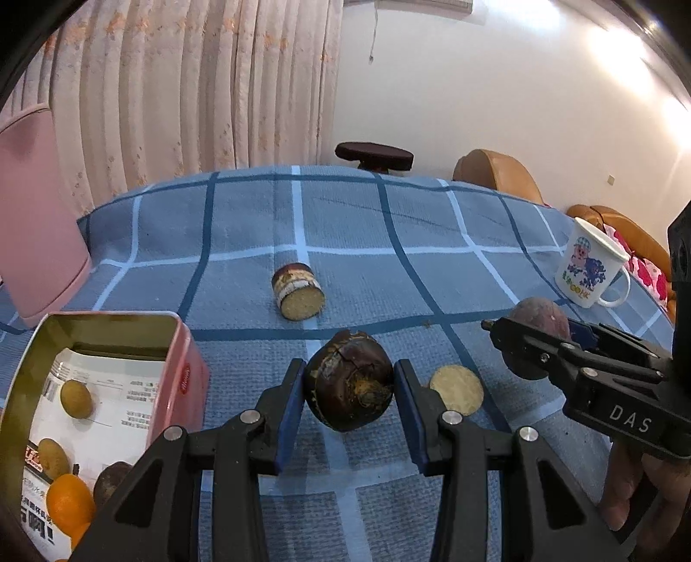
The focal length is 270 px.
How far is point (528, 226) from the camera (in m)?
0.343
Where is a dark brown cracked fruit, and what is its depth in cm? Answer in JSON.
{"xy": [349, 377], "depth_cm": 10.2}
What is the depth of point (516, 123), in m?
1.685
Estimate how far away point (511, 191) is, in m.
1.035
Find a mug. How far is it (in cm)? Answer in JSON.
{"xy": [574, 276], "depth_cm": 25.0}
